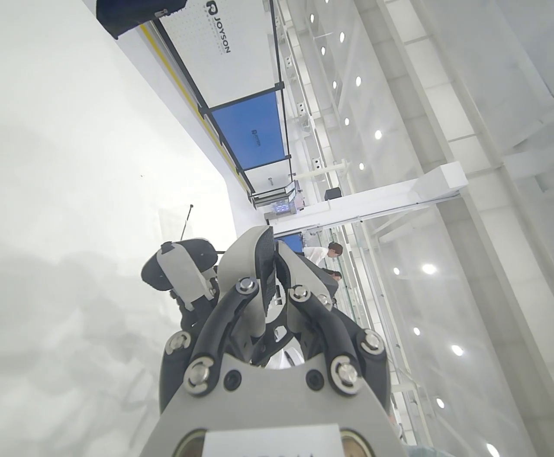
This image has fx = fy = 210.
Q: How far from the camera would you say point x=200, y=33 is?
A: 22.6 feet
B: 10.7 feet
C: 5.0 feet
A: C
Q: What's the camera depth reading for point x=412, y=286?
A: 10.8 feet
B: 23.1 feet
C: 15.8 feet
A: A
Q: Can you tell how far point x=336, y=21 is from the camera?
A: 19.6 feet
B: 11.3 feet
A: B
